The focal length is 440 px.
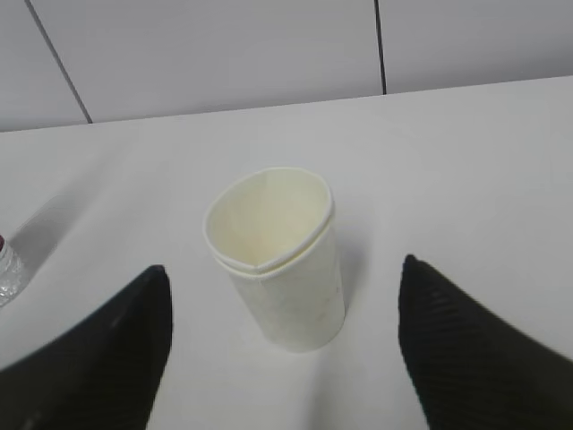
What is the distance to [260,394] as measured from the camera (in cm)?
24.2

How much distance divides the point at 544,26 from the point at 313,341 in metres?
0.384

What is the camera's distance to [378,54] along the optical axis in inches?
18.68

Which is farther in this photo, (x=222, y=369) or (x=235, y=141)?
(x=235, y=141)

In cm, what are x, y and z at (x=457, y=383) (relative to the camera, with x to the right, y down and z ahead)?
(3.4, 3.7, 8.9)

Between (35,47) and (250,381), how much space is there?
0.534m

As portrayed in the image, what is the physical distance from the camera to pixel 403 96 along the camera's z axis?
0.473 meters

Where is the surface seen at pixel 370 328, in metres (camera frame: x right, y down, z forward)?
(0.048, 0.076, 0.259)

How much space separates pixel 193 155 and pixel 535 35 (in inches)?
14.38

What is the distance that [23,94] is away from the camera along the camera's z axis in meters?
0.628

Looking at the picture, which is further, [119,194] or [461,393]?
[119,194]

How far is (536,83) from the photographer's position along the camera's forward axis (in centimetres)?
42.9

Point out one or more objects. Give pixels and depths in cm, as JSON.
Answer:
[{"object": "cup", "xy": [296, 288], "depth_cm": 21.1}]

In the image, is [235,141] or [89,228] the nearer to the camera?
[89,228]

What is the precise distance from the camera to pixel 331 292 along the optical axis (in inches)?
9.22

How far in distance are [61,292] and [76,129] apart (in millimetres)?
326

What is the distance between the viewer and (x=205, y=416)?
0.240 metres

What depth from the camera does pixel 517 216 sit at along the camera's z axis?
0.988 ft
